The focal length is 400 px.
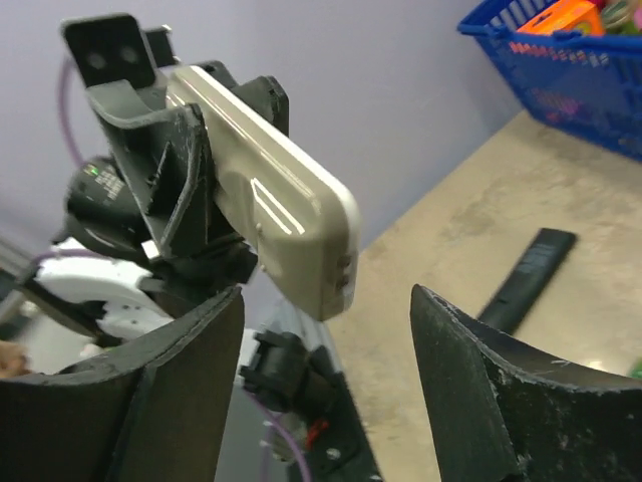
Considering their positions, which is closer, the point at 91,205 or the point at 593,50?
the point at 91,205

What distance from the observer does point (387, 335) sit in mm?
583

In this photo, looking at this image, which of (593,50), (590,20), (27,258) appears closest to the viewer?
(593,50)

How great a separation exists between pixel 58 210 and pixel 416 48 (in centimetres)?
65.0

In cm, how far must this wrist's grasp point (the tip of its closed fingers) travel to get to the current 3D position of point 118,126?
11.9

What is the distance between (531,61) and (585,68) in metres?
0.10

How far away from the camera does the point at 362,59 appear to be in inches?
25.46

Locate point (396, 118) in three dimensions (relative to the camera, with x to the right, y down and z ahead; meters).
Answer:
(0.121, -0.229, 0.706)

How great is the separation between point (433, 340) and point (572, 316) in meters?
0.39

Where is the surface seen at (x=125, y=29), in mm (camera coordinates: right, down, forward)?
(-114, -122, 219)

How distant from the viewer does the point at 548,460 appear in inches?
2.38

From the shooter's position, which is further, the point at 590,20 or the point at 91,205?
the point at 590,20

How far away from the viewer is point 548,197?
0.55 metres

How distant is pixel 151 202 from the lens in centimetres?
17.3

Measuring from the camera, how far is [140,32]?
0.22 metres

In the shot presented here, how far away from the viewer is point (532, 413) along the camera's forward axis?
0.06 meters

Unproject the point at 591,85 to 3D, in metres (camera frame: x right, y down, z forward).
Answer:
(0.290, -0.178, 0.431)

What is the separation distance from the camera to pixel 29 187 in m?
0.61

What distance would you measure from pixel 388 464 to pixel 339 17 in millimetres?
632

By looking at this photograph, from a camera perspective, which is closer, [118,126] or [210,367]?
[210,367]

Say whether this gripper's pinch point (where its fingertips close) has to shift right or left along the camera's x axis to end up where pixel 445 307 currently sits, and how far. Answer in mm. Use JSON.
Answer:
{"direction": "right", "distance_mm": 35}

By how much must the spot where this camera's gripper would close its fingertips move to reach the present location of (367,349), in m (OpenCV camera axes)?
(0.059, 0.136, 0.442)

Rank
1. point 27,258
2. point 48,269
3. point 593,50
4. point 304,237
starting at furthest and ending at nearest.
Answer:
point 27,258, point 48,269, point 593,50, point 304,237

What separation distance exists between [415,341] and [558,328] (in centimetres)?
36.2

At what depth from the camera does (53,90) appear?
22.18 inches

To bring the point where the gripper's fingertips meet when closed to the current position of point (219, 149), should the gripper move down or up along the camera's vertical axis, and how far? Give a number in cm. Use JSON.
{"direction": "up", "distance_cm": 5.3}

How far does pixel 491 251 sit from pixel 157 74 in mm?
471
